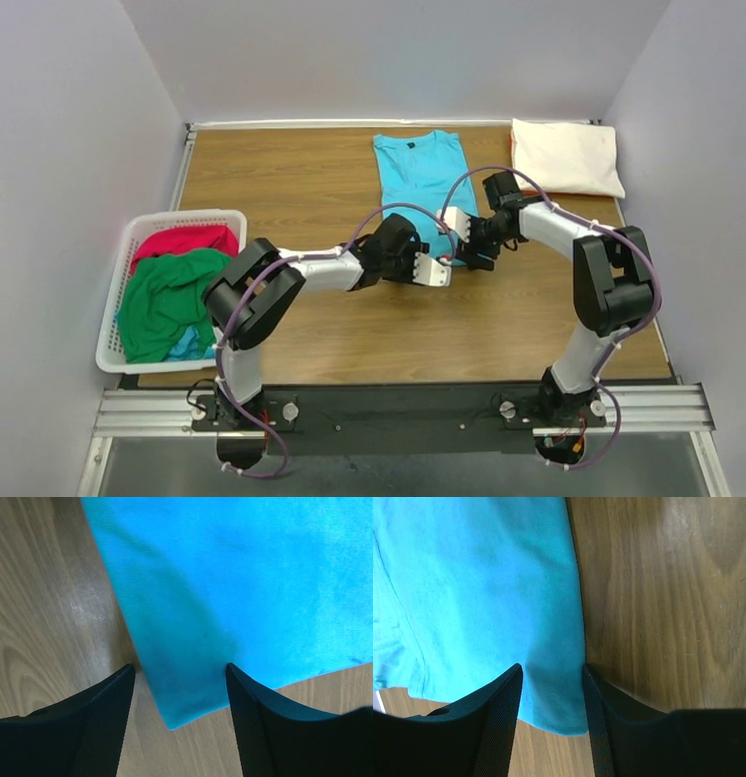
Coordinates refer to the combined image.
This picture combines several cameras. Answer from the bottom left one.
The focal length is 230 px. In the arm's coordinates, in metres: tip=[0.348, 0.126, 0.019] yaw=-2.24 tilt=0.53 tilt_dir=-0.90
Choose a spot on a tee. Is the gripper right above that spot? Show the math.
Tee: pixel (262, 572)
Going straight down, the gripper lands at: (178, 665)
Offset right in the picture ≈ 0.052 m
Offset up in the picture ≈ 0.059 m
Picture right, in the arm's axes = (cos(yaw), sin(yaw)) = (cos(-2.24), sin(-2.24)) = (-0.620, -0.784)
Picture up, in the arm's axes = (-sin(yaw), cos(yaw)) = (0.784, -0.620)
Move = offset right * picture right + offset up * picture up = 0.052 * (-0.620, -0.784) + 0.059 * (0.784, -0.620) = (0.014, -0.077) m
New position = tip + move = (0.348, 0.126) + (0.014, -0.077) = (0.362, 0.049) m
Length of the move = sqrt(0.014^2 + (-0.077)^2) = 0.078 m
Lined up (within 0.02 m)? 0.078 >= 0.02, so no
